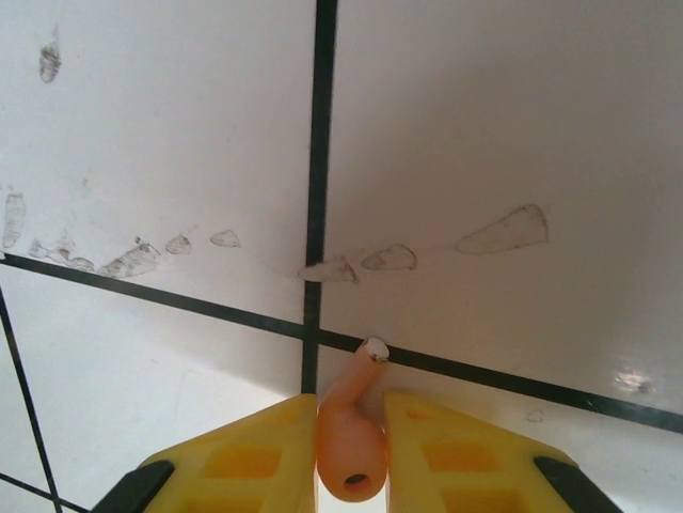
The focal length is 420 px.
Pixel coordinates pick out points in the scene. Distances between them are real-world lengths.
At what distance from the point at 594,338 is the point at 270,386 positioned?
70 mm

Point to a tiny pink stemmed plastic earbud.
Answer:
(349, 453)

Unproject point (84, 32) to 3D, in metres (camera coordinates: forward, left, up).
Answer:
(0.084, 0.052, 0.046)

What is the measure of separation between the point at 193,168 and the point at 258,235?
0.019 meters

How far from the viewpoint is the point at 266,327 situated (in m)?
0.096

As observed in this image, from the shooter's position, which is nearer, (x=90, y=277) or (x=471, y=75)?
(x=471, y=75)

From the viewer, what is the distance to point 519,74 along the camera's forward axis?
0.063 metres

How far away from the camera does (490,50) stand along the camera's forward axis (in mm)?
64

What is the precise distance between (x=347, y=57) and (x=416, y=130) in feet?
0.056

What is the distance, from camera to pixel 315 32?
7.1cm

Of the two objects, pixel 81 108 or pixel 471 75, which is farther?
pixel 81 108

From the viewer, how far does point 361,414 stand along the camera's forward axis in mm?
96

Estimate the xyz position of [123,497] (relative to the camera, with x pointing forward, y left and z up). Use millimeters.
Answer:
(56, 29, -31)

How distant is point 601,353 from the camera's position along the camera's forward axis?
74mm

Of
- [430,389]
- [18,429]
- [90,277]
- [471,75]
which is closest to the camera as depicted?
[471,75]

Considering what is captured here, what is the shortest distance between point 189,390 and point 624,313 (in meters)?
0.101

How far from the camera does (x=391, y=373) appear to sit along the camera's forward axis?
0.090m

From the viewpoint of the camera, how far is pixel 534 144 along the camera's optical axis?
0.217ft
